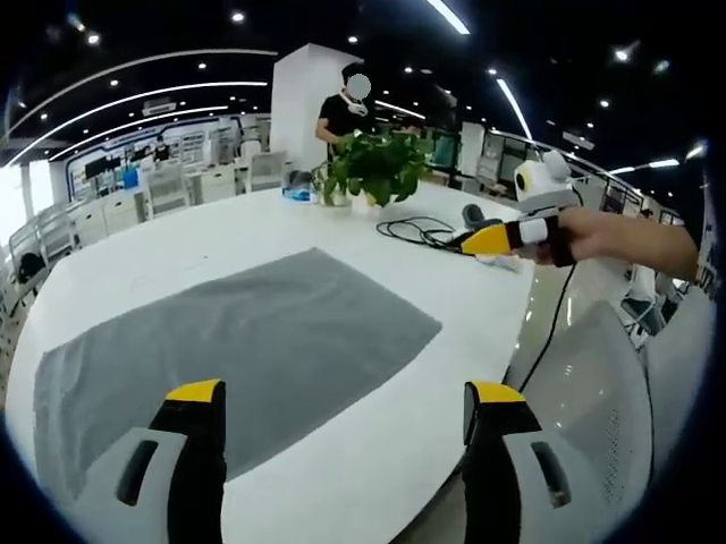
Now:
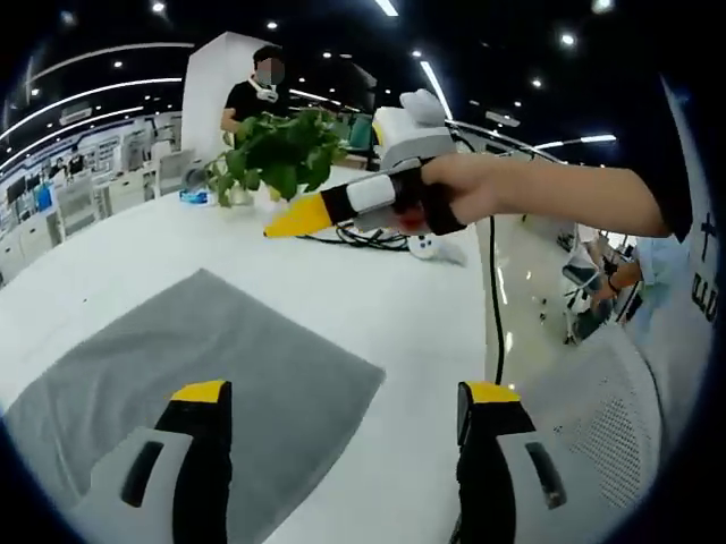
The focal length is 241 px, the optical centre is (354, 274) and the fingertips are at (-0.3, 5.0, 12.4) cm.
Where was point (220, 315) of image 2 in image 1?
[331, 278]
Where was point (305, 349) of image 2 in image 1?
[390, 305]
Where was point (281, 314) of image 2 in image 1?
[378, 283]
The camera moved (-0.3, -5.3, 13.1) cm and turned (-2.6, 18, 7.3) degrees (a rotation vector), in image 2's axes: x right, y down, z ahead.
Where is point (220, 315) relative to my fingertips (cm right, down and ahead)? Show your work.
In image 1: (331, 278)
Lens distortion: too large to triangulate
Depth by eye ≈ 28.0 cm
Right of the camera ≈ -17.7 cm
Down from the camera ≈ 5.4 cm
From the fingertips = (right, down, depth) - fingertips = (-17.7, 5.4, 28.0) - (-0.3, 5.0, 12.4) = (-17.4, 0.4, 15.6) cm
Would closing now pinch that exact spot? no
